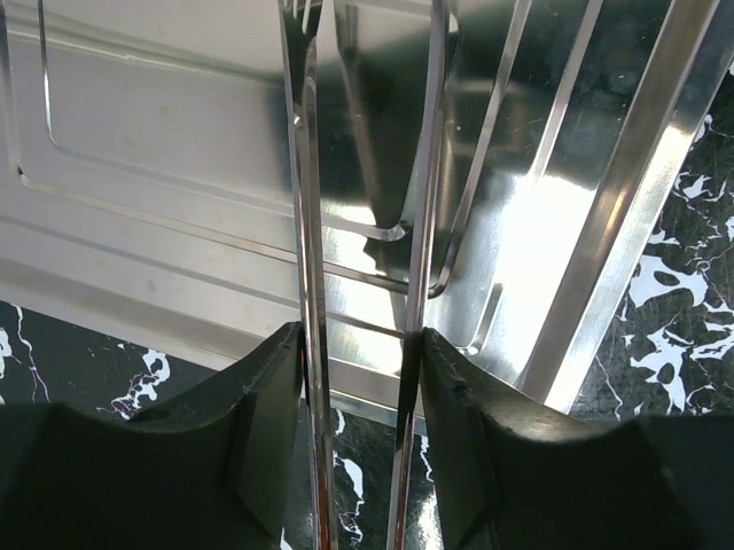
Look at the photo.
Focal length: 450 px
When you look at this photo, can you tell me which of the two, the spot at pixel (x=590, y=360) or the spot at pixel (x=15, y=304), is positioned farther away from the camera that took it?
spot at pixel (x=15, y=304)
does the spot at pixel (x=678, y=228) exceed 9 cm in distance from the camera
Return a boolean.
true
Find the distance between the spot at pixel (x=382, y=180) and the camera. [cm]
18.3
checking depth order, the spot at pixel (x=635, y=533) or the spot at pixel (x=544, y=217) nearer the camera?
spot at pixel (x=635, y=533)
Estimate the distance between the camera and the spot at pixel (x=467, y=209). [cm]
17.9
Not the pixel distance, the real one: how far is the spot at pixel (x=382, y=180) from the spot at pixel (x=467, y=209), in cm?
3.6
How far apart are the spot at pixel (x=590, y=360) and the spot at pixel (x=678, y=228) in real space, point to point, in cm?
6.0
